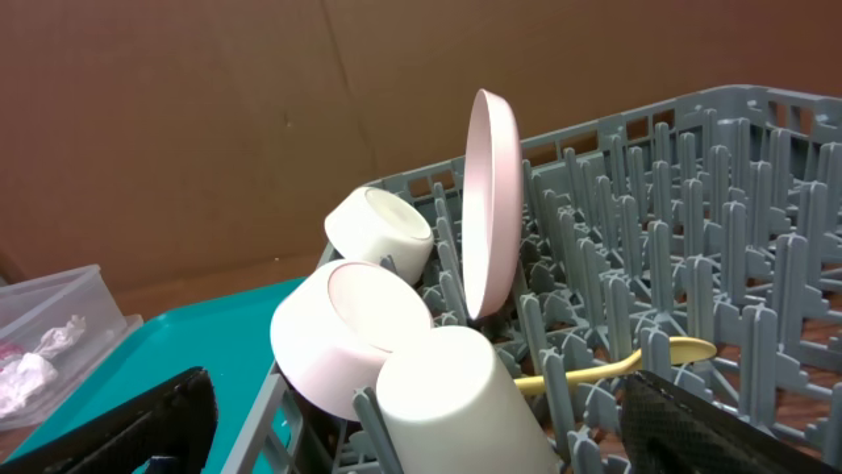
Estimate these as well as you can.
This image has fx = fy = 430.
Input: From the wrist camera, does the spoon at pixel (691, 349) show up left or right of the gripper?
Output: right
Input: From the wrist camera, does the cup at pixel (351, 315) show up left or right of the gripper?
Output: left
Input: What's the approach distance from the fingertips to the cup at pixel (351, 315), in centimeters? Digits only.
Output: 15.7
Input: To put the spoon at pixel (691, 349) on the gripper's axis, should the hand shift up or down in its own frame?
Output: down
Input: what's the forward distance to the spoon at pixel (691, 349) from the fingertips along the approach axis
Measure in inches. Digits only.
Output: 6.0
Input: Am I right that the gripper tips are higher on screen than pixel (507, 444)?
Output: yes
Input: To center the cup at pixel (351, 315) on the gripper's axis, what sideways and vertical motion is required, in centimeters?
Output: 4.3 to the left, then 9.0 down
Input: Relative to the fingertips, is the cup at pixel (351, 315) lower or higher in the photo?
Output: higher
